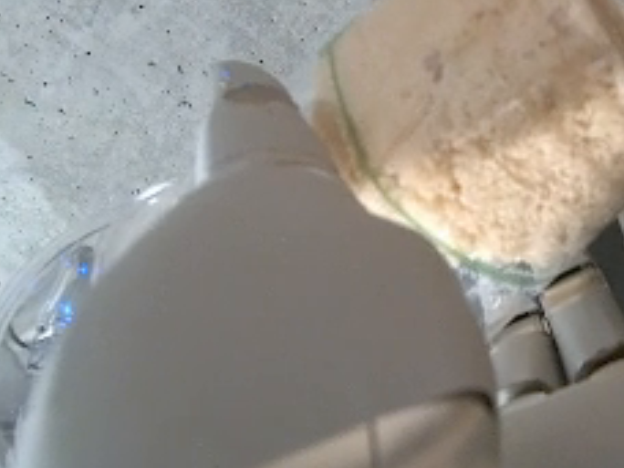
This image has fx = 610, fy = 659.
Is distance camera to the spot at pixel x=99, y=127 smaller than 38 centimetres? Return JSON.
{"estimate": false}

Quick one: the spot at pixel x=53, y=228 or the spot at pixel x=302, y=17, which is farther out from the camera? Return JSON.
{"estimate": "spot at pixel x=53, y=228"}

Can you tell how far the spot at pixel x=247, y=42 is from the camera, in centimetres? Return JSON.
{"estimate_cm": 84.2}

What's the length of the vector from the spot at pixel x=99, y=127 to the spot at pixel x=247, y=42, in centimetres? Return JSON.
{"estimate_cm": 20.8}

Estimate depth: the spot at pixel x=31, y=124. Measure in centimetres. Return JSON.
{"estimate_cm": 88.8}

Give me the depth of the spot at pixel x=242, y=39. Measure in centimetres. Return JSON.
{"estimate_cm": 84.0}

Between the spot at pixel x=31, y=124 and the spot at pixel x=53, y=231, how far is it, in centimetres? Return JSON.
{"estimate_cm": 13.8}

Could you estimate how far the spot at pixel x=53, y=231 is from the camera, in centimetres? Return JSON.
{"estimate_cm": 95.7}

